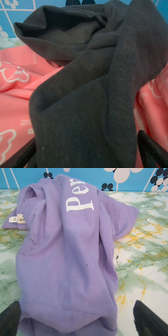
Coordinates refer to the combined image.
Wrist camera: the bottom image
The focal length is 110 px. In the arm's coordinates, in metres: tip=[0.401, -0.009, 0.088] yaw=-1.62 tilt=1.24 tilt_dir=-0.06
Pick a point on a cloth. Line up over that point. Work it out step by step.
Cloth: pixel (65, 261)
Going straight down, the gripper lands at: (74, 313)
Offset right in the image ≈ -0.012 m
Offset up in the image ≈ 0.059 m
Image right, in the arm's axes = (cos(yaw), sin(yaw)) = (cos(-1.62), sin(-1.62)) = (-0.049, -0.999)
Image up, in the arm's axes = (-sin(yaw), cos(yaw)) = (0.999, -0.049)
Move = offset right · image right + offset up · image up = -0.012 · (-0.049, -0.999) + 0.059 · (0.999, -0.049) = (0.060, 0.009) m
Goal = tip + move = (0.401, -0.009) + (0.060, 0.009) = (0.461, 0.000) m
Distance to move = √(0.060² + 0.009²) = 0.061 m
Lined up to begin with (within 0.02 m)? 0.061 ≥ 0.02, so no
